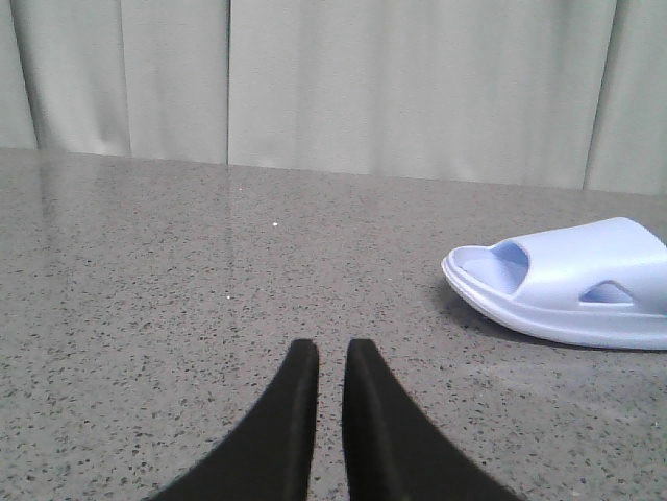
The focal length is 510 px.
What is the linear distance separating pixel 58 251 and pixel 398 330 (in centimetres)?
25.8

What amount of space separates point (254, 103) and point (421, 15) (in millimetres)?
216

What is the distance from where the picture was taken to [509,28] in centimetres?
58.0

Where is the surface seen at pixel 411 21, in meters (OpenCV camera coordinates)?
(0.087, -0.236, 0.586)

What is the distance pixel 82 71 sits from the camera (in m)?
0.620

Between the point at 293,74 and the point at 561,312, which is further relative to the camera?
the point at 293,74

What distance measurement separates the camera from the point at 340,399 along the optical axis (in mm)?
250

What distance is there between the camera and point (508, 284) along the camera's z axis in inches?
12.83

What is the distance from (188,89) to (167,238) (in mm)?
262

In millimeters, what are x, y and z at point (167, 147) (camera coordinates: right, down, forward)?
(-207, -102, 640)

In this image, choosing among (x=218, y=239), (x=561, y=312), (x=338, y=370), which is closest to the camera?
(x=338, y=370)

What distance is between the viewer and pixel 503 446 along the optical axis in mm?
228

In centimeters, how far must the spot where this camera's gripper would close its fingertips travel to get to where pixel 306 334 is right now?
18.6

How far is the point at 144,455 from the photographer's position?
0.691ft

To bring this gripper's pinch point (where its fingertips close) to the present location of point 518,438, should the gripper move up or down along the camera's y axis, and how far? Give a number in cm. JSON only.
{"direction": "down", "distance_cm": 6.1}

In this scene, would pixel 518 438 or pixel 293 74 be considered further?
pixel 293 74

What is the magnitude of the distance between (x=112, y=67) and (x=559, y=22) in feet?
1.682

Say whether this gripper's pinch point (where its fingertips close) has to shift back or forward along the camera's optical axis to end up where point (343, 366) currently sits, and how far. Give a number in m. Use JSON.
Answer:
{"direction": "forward", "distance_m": 0.158}

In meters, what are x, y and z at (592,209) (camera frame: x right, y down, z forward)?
(0.282, -0.023, 0.564)

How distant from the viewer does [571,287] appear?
296 millimetres

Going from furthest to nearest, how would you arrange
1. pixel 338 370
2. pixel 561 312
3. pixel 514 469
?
pixel 561 312 → pixel 338 370 → pixel 514 469

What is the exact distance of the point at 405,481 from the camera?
65 millimetres

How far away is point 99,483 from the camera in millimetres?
197

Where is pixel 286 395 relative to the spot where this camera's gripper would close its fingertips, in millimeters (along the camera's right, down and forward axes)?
(-8, -5, -30)

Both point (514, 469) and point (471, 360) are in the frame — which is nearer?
point (514, 469)

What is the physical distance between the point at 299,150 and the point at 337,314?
34.7 centimetres

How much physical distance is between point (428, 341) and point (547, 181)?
0.417m
